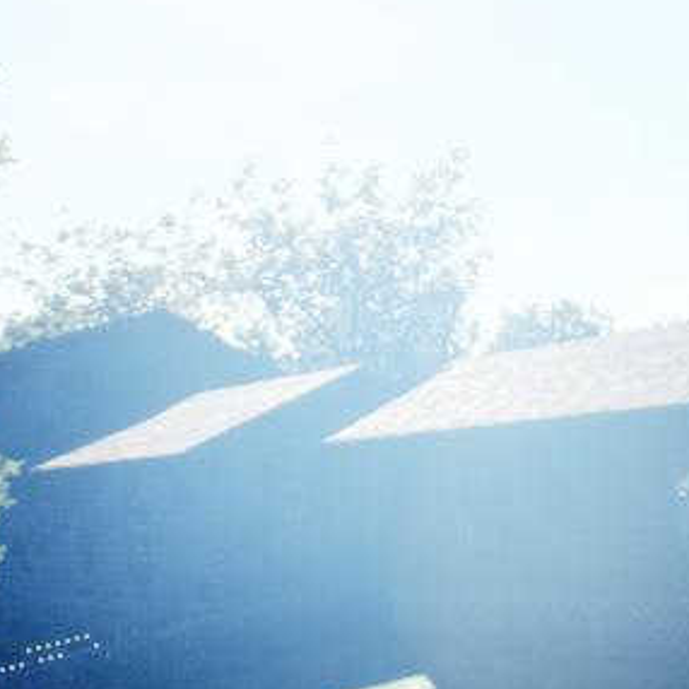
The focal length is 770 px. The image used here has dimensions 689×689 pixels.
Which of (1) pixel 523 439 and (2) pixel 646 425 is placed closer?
(2) pixel 646 425

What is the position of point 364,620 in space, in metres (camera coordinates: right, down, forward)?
(0.72, 6.99, 21.33)

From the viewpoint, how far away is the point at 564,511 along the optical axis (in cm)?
1594

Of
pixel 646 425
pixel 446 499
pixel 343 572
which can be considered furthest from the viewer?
pixel 343 572

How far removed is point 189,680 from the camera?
676 inches

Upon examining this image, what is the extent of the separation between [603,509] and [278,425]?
30.5 ft

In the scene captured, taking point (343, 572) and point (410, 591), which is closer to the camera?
point (410, 591)

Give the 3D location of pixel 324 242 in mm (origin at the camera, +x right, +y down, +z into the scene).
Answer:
(-1032, -6629, 48422)

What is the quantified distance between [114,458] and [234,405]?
12.5ft

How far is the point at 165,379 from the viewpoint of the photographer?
102 ft

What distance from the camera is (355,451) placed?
2361 centimetres

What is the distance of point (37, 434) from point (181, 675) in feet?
40.9

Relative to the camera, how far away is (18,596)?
2508cm

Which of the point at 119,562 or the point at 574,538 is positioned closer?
the point at 574,538

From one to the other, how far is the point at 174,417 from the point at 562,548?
12.7m

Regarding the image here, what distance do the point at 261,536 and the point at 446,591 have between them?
527 cm

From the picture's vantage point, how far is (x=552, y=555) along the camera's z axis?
1609cm

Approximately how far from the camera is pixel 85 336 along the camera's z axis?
95.1 ft

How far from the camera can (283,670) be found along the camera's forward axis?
17049 mm

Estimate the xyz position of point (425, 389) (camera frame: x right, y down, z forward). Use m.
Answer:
(2.32, 1.11, 21.22)

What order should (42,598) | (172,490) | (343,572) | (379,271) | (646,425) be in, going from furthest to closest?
(379,271) → (42,598) → (343,572) → (172,490) → (646,425)

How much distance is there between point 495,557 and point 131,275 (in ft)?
199

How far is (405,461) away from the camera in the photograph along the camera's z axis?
18.8 metres
